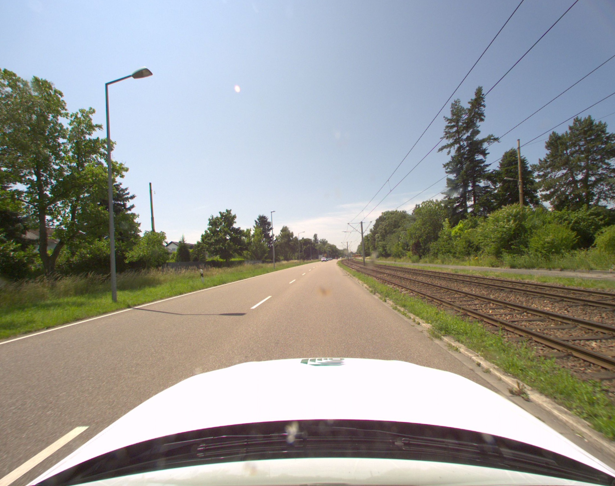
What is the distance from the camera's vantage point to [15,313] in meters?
8.25

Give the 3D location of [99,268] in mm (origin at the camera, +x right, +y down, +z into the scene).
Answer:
(-16928, 2120, 22608)

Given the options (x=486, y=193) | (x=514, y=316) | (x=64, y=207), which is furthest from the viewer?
(x=486, y=193)

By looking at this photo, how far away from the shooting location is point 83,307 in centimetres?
884

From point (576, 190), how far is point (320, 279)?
33.1 meters

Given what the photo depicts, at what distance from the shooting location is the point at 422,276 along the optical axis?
751 inches

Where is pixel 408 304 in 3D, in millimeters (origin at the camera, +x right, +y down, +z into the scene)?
(2964, 1773, 7674)

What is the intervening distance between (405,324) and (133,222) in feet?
59.5

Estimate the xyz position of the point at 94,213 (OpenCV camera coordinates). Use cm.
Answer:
(-1268, -171, 1670)

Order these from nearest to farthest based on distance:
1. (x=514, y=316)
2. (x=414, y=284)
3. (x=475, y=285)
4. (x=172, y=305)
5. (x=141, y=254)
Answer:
(x=514, y=316) < (x=172, y=305) < (x=475, y=285) < (x=414, y=284) < (x=141, y=254)

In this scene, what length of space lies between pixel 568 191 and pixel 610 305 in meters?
39.1

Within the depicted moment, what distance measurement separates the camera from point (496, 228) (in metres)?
24.0

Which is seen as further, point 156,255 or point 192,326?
point 156,255

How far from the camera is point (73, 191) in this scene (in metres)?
16.6

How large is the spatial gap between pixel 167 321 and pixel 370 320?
17.3 ft

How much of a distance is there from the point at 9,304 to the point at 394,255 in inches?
2594

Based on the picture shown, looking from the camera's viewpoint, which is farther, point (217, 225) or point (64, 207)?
point (217, 225)

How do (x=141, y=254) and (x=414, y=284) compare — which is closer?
(x=414, y=284)

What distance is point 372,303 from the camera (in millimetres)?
8883

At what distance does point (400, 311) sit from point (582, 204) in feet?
125

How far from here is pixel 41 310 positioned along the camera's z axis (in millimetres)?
8415

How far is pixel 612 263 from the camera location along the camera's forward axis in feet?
50.7

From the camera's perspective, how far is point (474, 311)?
7.24 meters
